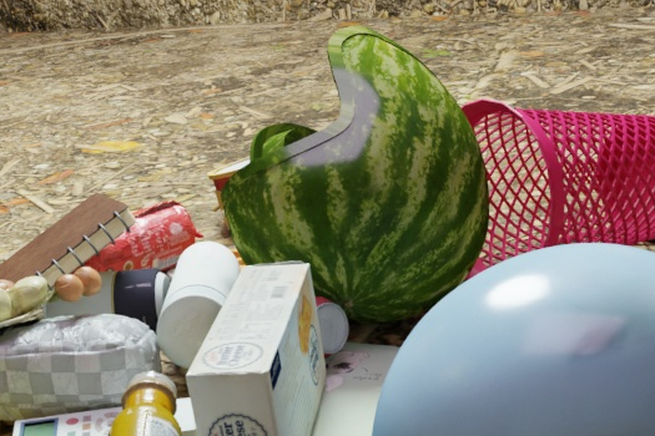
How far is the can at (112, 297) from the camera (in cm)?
109.7
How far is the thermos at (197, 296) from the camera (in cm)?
104.6
